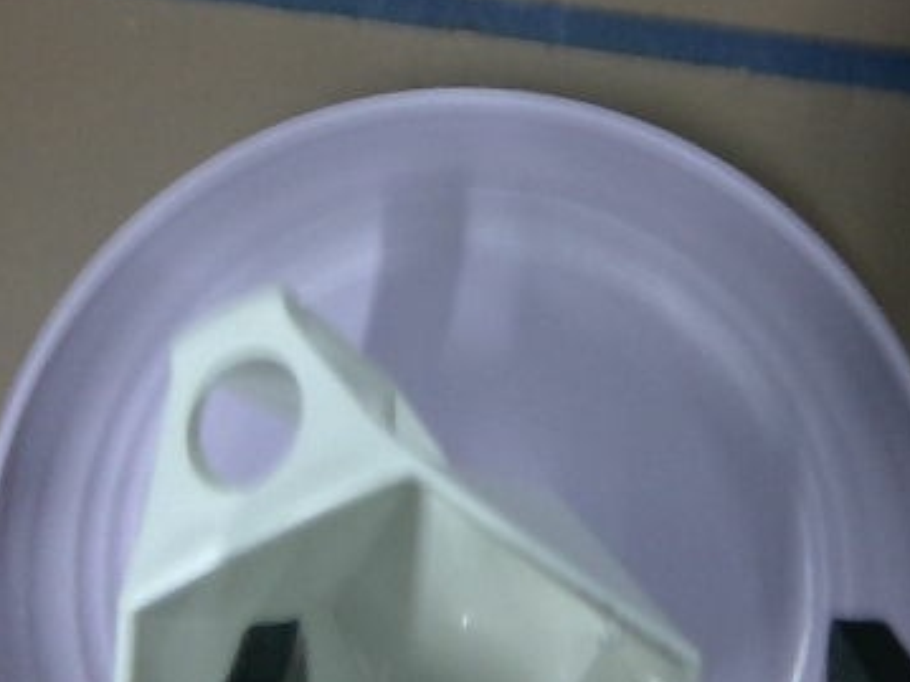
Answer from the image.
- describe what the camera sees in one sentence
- A white open plastic container with a holed tab sits on a pale purple plate, on a brownish surface with a blue stripe, with dark gripper tips at the bottom edge.
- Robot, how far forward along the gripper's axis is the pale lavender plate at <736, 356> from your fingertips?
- around 9.1 cm
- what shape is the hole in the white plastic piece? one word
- Round
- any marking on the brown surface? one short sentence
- A blue stripe runs across it.
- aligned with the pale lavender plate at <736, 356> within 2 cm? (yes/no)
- no
